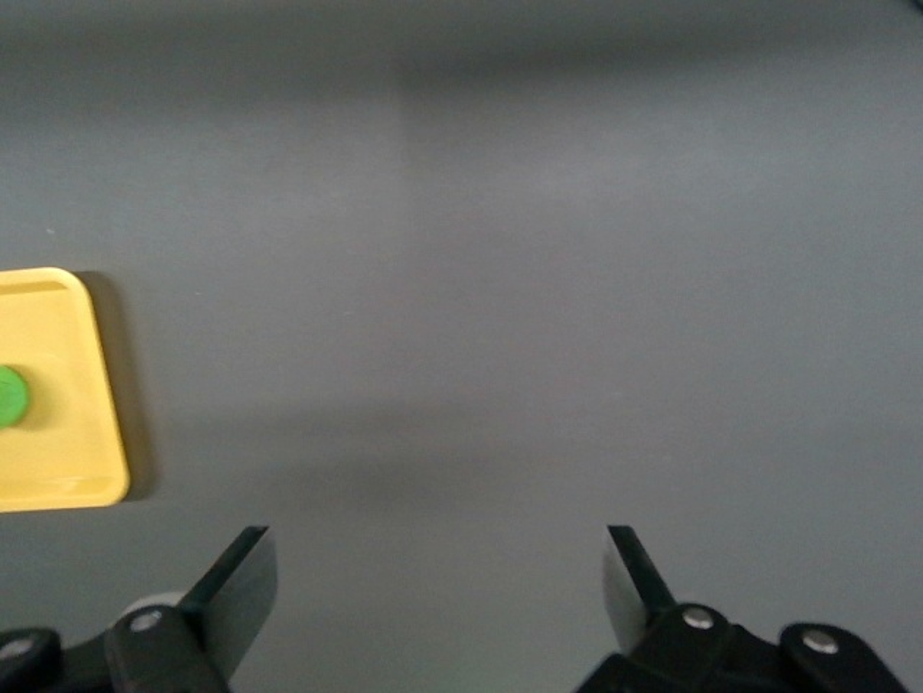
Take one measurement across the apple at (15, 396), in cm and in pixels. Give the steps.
Actual span ≈ 5.8 cm
Edge pixels: (15, 371), (15, 423)
Apparent span = 423 - 371 = 52 px
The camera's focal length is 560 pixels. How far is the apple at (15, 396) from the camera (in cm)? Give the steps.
Depth = focal length × actual span / apparent span = 560 × 5.8 / 52 = 62.5 cm
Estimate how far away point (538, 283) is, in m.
0.559
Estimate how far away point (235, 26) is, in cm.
53.6
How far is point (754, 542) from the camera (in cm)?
59.1
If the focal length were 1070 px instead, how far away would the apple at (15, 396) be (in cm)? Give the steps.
Depth = focal length × actual span / apparent span = 1070 × 5.8 / 52 = 119.3 cm
